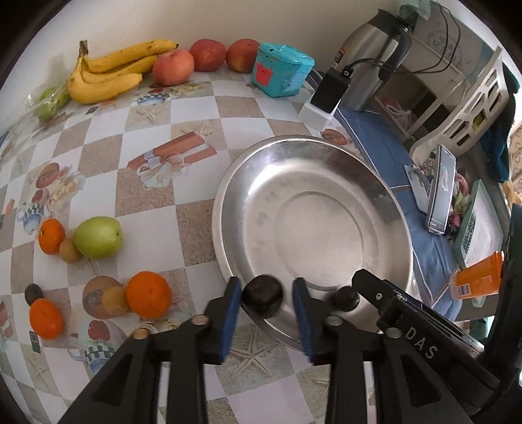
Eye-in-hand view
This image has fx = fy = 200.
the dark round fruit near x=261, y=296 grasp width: 0.9 inches
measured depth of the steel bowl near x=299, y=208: 8.6 inches
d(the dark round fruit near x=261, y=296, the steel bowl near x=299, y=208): 5.2 inches
